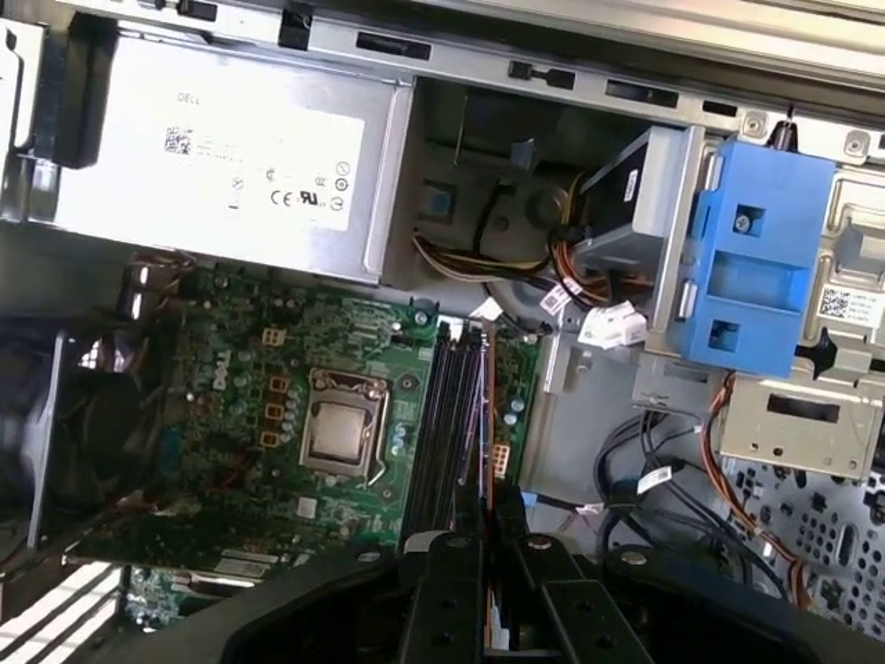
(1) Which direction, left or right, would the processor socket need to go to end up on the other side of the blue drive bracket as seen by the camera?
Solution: Right
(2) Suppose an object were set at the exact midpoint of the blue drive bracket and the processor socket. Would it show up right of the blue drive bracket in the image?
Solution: No
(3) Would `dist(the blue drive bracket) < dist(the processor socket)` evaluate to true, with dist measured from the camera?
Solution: Yes
